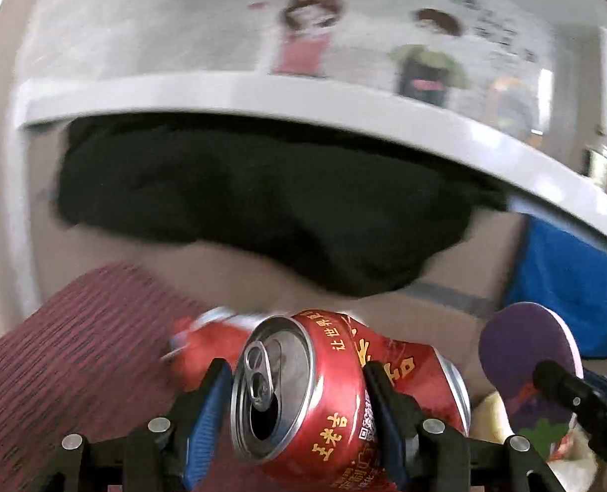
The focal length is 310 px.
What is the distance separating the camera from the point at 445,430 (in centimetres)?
6.6

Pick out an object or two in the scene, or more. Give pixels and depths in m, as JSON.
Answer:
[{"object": "dented red can", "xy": [344, 397], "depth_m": 0.084}]

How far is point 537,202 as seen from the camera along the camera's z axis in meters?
0.318

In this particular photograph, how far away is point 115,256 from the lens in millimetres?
470

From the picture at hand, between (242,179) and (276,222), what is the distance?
0.225 ft

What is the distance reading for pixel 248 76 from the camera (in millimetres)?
326

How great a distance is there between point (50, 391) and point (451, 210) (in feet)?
1.561

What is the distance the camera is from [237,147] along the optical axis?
0.364m

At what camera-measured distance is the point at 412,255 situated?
328 millimetres

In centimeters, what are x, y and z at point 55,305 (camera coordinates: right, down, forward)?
(-35.8, 7.3, 32.9)

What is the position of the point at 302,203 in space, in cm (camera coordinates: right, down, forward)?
(-0.1, -4.6, 33.5)

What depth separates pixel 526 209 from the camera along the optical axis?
0.323 meters

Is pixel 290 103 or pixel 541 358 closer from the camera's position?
pixel 541 358

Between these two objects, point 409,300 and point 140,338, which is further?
point 409,300

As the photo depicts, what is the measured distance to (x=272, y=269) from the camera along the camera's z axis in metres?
0.416

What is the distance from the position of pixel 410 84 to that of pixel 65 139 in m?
0.884

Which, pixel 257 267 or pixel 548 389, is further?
pixel 257 267

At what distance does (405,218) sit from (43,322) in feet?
1.595
